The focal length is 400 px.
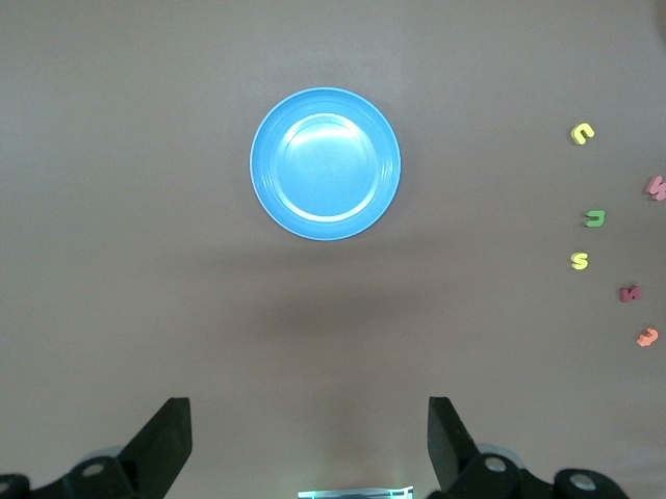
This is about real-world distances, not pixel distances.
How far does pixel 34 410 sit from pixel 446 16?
2.715 feet

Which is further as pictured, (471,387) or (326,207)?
(471,387)

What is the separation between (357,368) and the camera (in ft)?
2.016

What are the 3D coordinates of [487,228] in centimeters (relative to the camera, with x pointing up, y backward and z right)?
(3.7, -57.3, 21.5)

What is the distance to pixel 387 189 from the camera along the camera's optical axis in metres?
0.539

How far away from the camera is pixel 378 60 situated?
20.59 inches

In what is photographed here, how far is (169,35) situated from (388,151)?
0.318 meters

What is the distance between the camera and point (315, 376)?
616 millimetres

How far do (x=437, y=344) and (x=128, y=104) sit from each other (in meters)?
0.549

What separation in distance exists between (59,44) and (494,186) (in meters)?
0.602

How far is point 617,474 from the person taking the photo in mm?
666

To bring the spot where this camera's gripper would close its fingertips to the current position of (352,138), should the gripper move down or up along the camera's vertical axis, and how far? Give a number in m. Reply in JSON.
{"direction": "up", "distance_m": 0.216}

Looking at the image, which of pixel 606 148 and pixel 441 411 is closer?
pixel 441 411

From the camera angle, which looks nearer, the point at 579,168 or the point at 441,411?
the point at 441,411

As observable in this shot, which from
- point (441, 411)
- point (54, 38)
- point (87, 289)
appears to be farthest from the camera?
point (87, 289)

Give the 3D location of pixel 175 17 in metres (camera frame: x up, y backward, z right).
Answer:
(0.300, -0.506, -0.204)

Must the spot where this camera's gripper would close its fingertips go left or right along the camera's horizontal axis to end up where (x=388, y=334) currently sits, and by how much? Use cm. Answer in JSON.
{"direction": "right", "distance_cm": 8.9}

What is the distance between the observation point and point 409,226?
57.0cm

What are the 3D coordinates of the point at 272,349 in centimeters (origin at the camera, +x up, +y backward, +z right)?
(-14.4, -60.6, -9.6)

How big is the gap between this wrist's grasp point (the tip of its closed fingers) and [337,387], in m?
0.479

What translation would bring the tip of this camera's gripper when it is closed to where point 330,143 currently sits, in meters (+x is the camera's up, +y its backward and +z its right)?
(0.210, -0.376, 0.002)

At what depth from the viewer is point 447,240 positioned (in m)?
0.576

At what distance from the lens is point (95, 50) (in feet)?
1.683

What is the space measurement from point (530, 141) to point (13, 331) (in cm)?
79.4

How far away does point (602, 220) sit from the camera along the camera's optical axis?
57.2 cm

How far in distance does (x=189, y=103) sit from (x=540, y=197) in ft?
1.627

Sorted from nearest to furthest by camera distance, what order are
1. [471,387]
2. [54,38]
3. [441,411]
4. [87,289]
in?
[441,411], [54,38], [87,289], [471,387]
